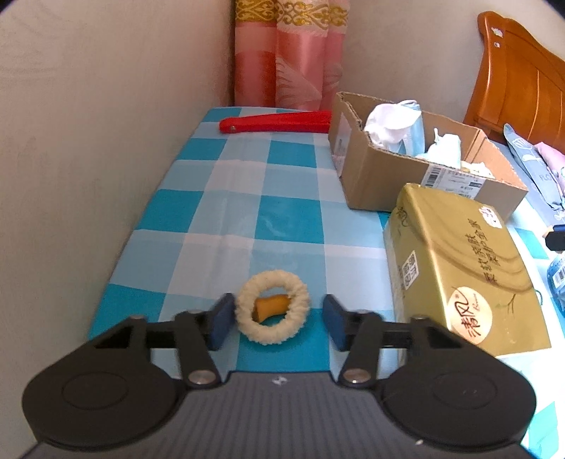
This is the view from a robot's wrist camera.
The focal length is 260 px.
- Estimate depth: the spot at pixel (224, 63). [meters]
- 0.422 meters
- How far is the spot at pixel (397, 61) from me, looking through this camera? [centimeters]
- 82.1 centimeters
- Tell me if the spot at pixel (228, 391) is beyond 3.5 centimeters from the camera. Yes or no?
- yes
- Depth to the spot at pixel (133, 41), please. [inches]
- 5.7 inches
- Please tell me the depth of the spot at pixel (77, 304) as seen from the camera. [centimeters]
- 13.4 centimeters
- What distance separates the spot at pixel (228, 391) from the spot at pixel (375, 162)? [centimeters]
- 19.2 centimeters
